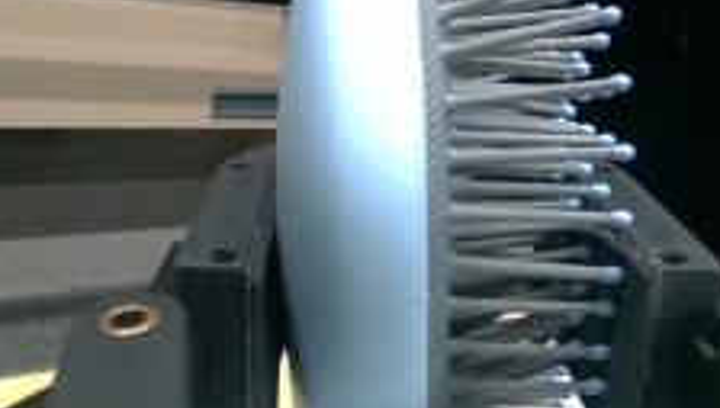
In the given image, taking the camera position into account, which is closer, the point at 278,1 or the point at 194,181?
the point at 278,1

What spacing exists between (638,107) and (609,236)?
1.475 meters

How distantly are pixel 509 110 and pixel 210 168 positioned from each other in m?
1.928

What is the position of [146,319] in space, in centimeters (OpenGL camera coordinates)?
(-2.2, -1.2, -7.1)

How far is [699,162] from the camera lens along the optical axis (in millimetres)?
1342

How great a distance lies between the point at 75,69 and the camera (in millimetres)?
1246

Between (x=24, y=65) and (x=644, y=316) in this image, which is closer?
(x=644, y=316)

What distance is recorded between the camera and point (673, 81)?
137.2cm

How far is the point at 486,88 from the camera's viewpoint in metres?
0.092

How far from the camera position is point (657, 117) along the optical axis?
55.42 inches

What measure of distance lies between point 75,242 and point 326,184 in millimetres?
1566

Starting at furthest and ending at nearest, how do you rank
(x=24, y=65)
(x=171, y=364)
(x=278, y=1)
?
(x=24, y=65), (x=278, y=1), (x=171, y=364)

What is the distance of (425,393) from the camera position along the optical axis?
2.95 inches

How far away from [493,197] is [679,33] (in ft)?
4.770

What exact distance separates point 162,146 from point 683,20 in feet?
4.550

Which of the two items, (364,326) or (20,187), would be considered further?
(20,187)

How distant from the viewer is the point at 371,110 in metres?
0.073

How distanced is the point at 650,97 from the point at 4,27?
48.52 inches

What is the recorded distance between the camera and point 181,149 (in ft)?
6.606

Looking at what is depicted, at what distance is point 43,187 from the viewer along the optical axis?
166.9 centimetres

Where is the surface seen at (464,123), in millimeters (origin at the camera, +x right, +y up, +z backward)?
(14, 11, -91)

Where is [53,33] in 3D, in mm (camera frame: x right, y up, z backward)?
(-540, 299, -1192)

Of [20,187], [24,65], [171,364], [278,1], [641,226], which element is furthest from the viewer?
[20,187]
